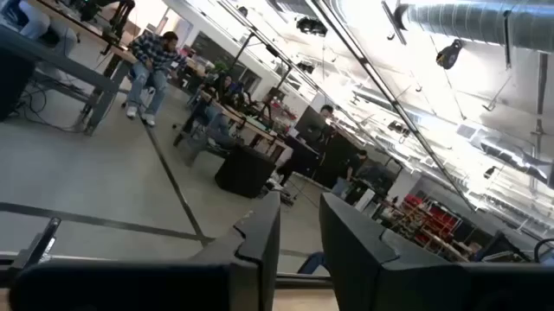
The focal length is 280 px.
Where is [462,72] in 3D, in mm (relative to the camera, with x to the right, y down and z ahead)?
(1978, -928, 2993)

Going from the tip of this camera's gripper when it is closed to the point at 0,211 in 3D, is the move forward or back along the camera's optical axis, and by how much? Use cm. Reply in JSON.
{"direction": "forward", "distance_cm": 116.8}

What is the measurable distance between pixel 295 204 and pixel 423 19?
109.92 inches

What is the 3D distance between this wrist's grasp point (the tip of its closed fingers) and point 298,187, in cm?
445.8

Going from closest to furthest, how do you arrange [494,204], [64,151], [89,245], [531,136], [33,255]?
[33,255], [89,245], [64,151], [531,136], [494,204]

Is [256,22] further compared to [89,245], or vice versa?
[256,22]

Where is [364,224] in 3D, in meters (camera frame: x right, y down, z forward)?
(0.024, 0.018, 0.077)

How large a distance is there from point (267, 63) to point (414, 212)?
124.44 inches

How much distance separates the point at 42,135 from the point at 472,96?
421.4cm

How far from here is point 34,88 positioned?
83.57 inches

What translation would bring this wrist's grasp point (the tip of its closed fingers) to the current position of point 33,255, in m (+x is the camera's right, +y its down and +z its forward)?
(-0.240, 0.072, 0.150)

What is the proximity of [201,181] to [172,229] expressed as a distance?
3.553ft

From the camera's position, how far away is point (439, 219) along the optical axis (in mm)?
4026

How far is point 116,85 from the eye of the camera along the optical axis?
235.0cm

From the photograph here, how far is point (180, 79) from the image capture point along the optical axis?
13.147 feet

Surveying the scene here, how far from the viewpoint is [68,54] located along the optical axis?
2312 millimetres

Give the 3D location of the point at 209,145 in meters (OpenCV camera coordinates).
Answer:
(-0.858, -0.152, 3.431)

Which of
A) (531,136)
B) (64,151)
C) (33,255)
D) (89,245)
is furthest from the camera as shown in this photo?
(531,136)

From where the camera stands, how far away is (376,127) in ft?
15.131

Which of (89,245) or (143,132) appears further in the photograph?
(143,132)

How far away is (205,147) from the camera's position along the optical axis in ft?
11.131

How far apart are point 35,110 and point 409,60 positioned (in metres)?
3.813

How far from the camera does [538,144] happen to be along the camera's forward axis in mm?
3164

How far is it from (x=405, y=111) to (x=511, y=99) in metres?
1.492

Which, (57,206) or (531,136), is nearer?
(57,206)

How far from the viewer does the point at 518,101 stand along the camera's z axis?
9.448 ft

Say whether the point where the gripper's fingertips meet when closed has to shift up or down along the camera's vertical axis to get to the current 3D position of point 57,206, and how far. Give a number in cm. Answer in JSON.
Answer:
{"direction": "down", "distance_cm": 24.6}
